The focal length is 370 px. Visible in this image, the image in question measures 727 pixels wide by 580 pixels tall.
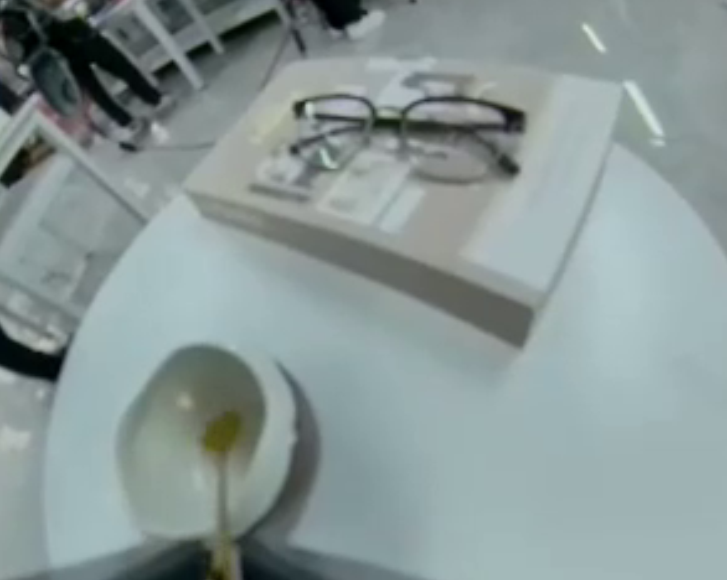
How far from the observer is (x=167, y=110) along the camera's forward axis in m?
2.32

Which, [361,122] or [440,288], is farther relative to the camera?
[361,122]

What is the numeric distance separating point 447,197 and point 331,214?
0.210 feet

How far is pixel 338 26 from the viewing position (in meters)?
1.91

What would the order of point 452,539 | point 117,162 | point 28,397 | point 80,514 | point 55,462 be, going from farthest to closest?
point 117,162 > point 28,397 > point 55,462 > point 80,514 > point 452,539

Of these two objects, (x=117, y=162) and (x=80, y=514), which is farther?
(x=117, y=162)

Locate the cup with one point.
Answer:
[202,442]

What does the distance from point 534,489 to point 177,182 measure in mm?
1961

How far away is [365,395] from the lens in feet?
0.64

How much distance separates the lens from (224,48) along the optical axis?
2579 millimetres

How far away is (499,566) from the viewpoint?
0.451 feet

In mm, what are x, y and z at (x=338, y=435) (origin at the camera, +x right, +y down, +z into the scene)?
(-10, 74, 185)

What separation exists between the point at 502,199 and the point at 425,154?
0.175 feet

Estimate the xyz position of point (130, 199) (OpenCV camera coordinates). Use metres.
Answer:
(-0.852, -0.386, 1.236)

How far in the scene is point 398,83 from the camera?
0.27 meters

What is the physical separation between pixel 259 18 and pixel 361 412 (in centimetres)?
346.8

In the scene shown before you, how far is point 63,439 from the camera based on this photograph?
0.23m

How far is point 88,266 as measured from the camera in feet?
5.51
